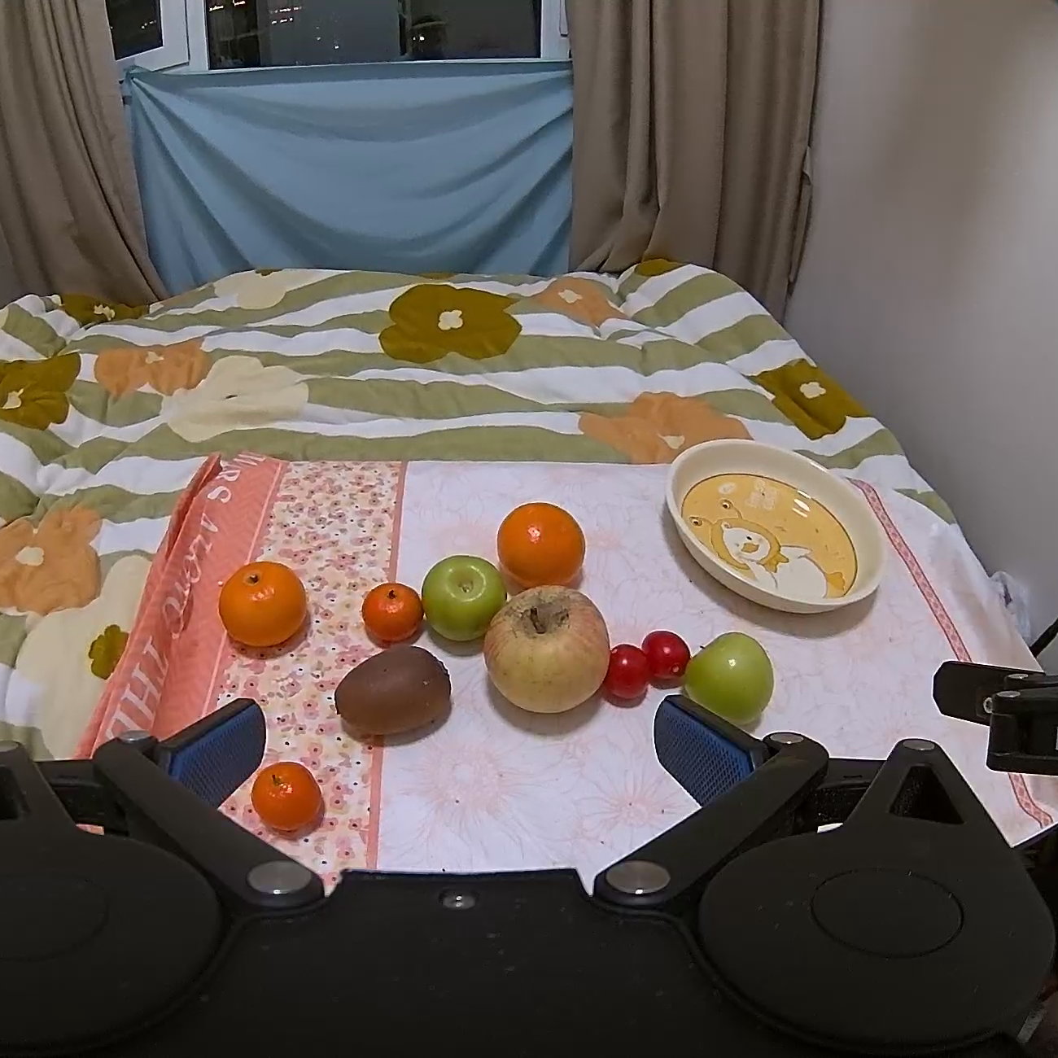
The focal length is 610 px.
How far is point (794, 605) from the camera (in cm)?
38.4
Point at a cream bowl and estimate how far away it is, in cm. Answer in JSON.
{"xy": [706, 461], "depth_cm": 50.3}
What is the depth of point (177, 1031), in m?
0.037
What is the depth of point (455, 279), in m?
1.326
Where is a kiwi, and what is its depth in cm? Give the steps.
Location: (394, 692)
Edge pixels: (338, 710), (446, 673)
Size in the image = sqrt((446 - 338)^2 + (710 - 673)^2) = 114 px
Real size: about 6.6 cm
Depth = focal length * real size / size in the image = 610 * 6.6 / 114 = 35.3 cm
